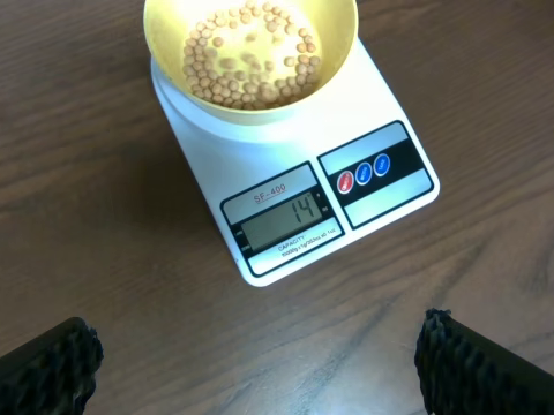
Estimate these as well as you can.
> How far does the hand need to go straight ahead to be even with the white scale at (305, 191) in meters? Number only.
0.160
> Work out how far the gripper fingertips are from the display at (297, 213). In meters, please. Number only.
0.159
> Is the white scale at (305, 191) on the gripper's line, within 0.02 metres?
nope
